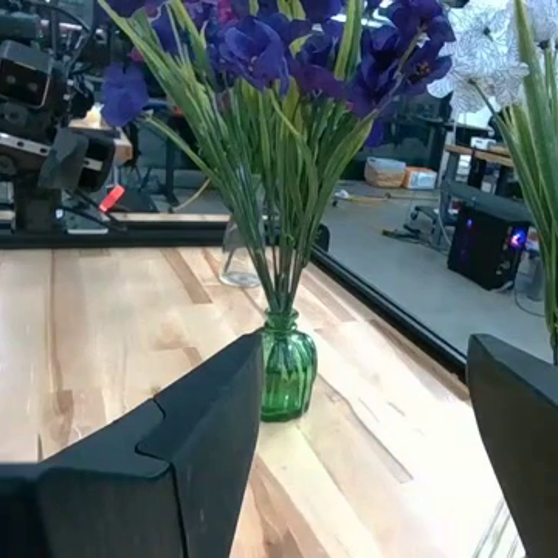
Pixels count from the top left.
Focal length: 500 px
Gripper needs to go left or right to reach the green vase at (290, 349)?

Left, judging by the image.

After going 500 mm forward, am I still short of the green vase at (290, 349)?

No.

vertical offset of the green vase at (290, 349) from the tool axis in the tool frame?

It's 129 mm down in the gripper's frame.

